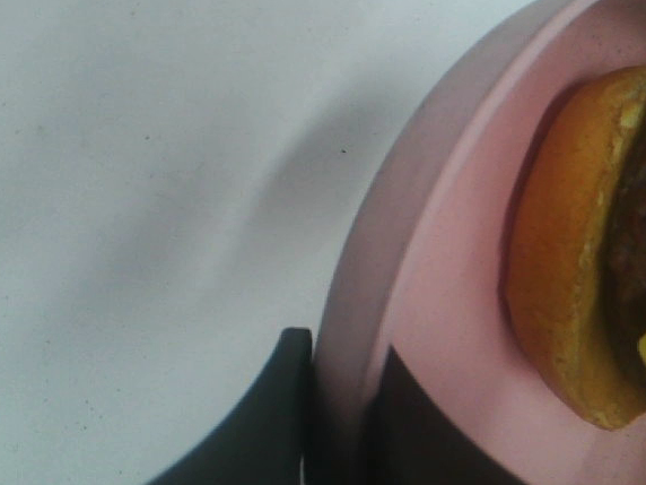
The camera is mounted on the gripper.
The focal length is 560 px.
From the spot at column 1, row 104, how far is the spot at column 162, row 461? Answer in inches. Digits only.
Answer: 5.7
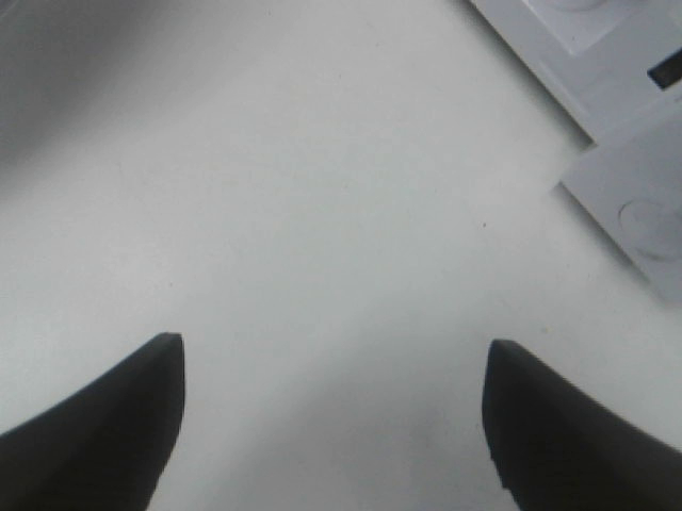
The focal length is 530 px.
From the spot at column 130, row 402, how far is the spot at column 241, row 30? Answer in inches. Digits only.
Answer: 9.9
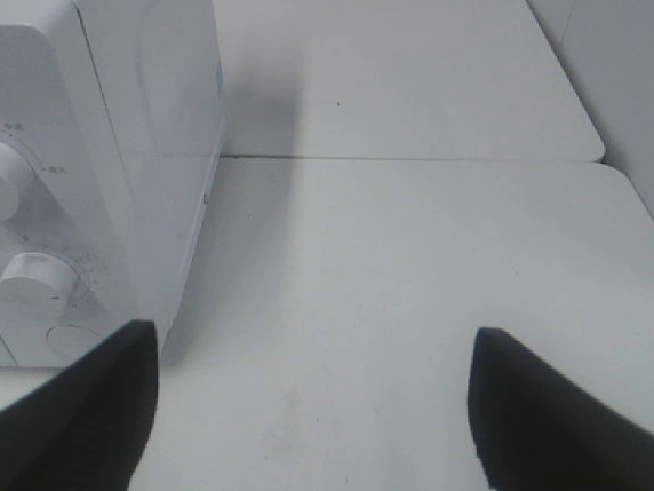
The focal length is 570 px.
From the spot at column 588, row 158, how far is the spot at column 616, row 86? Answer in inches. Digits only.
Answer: 3.1
